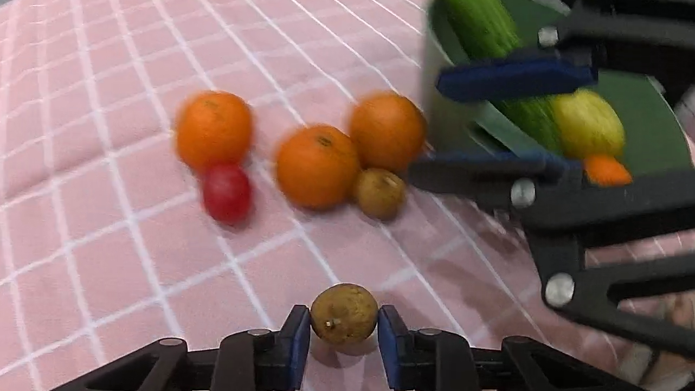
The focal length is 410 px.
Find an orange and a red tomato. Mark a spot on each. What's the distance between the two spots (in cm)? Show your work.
Orange: at (317, 161), depth ≈ 18.9 cm
Red tomato: at (227, 193), depth ≈ 18.4 cm
Difference in the image plane ≈ 4.5 cm
Depth difference = 18.9 - 18.4 = 0.5 cm
Total distance = √(difference in the image plane² + depth difference²) = √(4.5² + 0.5²) = 4.5 cm
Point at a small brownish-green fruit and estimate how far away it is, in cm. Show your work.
Position in the image: (345, 308)
Edges: (341, 284), (348, 344)
Size in the image = √((348 - 341)² + (344 - 284)²) = 60 px
Physical size ≈ 2.4 cm
Distance from the camera = focal length · physical size / size in the image = 410 · 2.4 / 60 = 16.4 cm
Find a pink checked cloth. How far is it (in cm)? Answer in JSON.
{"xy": [68, 245], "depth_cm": 17.3}
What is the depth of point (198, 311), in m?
0.172
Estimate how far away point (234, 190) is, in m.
0.185
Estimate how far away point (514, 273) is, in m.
0.211
